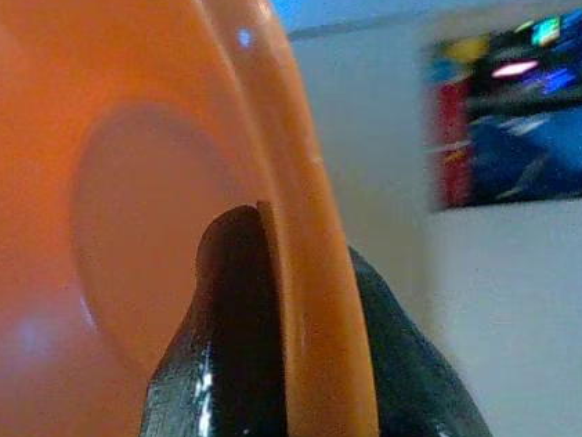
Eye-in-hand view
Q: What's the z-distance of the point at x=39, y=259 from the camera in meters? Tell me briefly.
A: Close to 0.173 meters.
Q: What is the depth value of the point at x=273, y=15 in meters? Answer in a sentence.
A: It's about 0.064 meters away.
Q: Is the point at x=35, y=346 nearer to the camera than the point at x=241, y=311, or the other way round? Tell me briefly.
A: The point at x=241, y=311, it seems.
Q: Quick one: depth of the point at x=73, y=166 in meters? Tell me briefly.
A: Depth: 0.160 meters.
